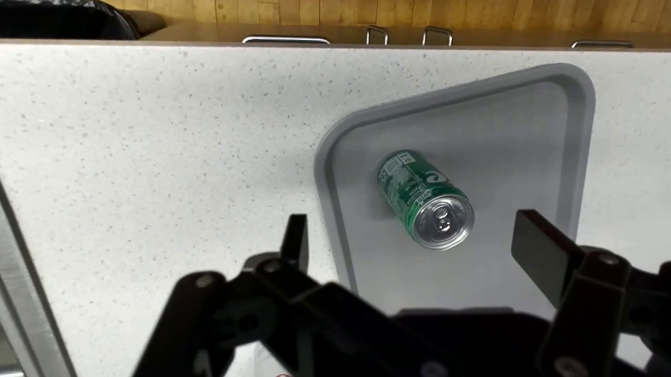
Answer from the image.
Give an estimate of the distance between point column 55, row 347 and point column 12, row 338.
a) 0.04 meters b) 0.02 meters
a

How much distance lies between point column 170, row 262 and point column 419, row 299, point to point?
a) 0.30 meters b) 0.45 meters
a

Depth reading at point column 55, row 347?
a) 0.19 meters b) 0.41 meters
b

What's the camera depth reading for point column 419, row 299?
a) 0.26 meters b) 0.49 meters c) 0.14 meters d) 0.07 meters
b

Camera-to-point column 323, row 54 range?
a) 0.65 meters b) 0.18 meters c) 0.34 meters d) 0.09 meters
c

